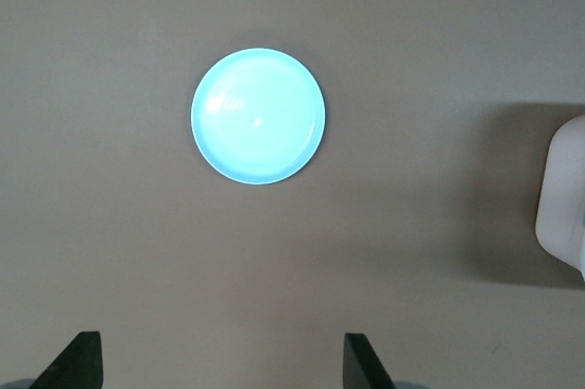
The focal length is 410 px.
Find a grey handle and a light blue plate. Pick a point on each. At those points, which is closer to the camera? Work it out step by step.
Grey handle: at (566, 196), depth ~ 50.2 cm
Light blue plate: at (258, 115), depth ~ 58.0 cm
Depths: 50.2 < 58.0
Closer to the camera: grey handle
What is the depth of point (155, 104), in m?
0.59
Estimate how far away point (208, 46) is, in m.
0.58
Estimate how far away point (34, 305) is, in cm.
66.1
